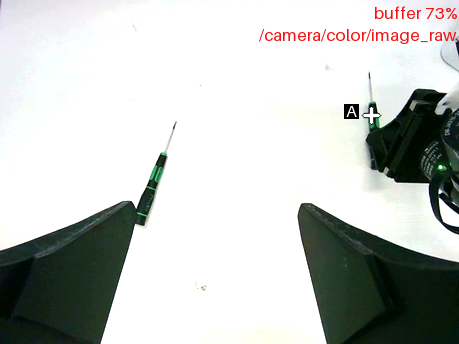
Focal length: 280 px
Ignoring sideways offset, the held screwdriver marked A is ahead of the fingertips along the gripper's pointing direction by 9.3 inches.
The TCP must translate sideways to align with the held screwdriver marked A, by 8.2 inches to the right.
